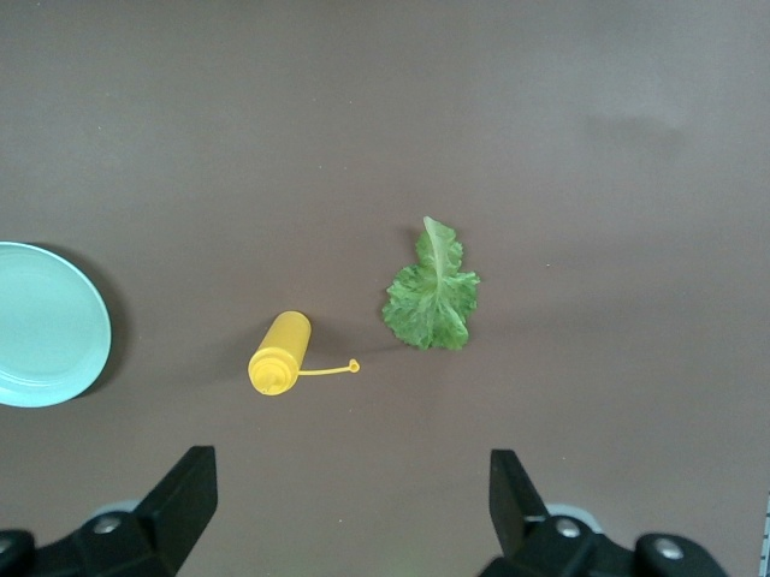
If the gripper kept going straight, would its path pass the yellow squeeze bottle more than 4 centimetres away?

Yes

Can you confirm whether the leaf is to the right of the gripper?

Yes

